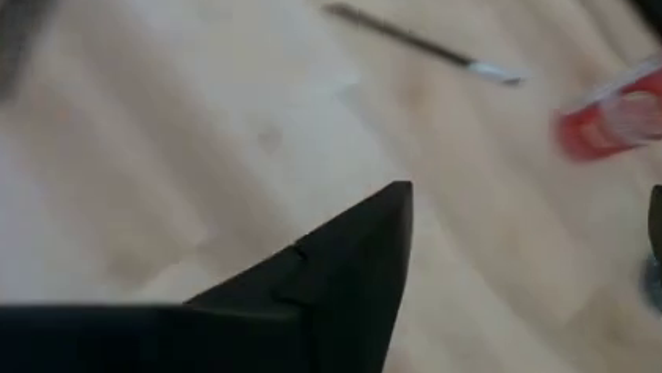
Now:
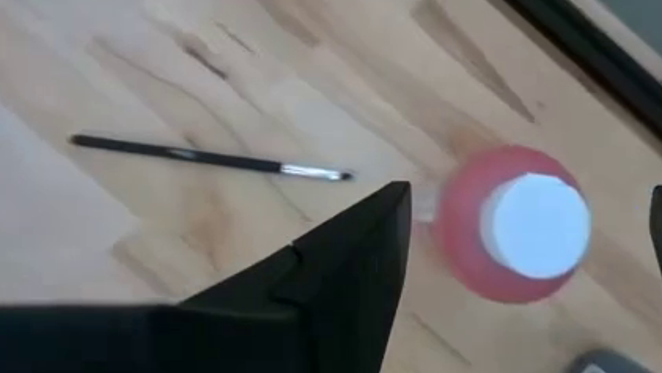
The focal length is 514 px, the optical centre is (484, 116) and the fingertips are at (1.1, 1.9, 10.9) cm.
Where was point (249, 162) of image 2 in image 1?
[446, 54]
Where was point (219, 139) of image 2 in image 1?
[428, 32]
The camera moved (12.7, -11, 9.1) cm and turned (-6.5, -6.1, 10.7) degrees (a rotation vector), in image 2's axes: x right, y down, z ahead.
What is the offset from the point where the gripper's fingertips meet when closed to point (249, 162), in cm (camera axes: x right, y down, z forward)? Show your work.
Same point in image 1: (446, 54)
Lens distortion: small
Corrected for the turn = (446, 54) rotated by (6.5, 6.1, -10.7) degrees = (484, -2)
Disparity in x = 484 - 249 = 235 px
Pixels from centre = 484 - 484 = 0 px
Depth = (focal length × move right - pixels from centre × move ahead) / disparity = (514 × 12.7 - 0 × 9.1) / 235 = (6527.8 - 0) / 235 = 6527.8 / 235 = 27.8 cm
Right of the camera = (x - centre x) × depth / focal length = (249 - 484) × 27.8 / 514 = -12.7 cm
Down from the camera = (y - centre y) × depth / focal length = (162 - 116) × 27.8 / 514 = 2.5 cm
Offset = (right, down, depth) - fingertips = (-12.7, 2.5, 27.8) - (1.1, 1.9, 10.9) = (-13.8, 0.6, 16.9) cm
Between the fingers? no
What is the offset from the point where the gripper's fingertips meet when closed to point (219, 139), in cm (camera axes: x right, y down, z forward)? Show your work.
Same point in image 1: (428, 32)
Lens distortion: small
Corrected for the turn = (428, 32) rotated by (6.5, 6.1, -10.7) degrees = (462, -21)
Disparity in x = 462 - 219 = 243 px
Pixels from centre = 462 - 484 = -22 px
Depth = (focal length × move right - pixels from centre × move ahead) / disparity = (514 × 12.7 - (-22) × 9.1) / 243 = (6527.8 - (-200.2)) / 243 = 6728 / 243 = 27.7 cm
Right of the camera = (x - centre x) × depth / focal length = (219 - 484) × 27.7 / 514 = -14.3 cm
Down from the camera = (y - centre y) × depth / focal length = (139 - 116) × 27.7 / 514 = 1.2 cm
Offset = (right, down, depth) - fingertips = (-14.3, 1.2, 27.7) - (1.1, 1.9, 10.9) = (-15.4, -0.7, 16.8) cm
Between the fingers? no
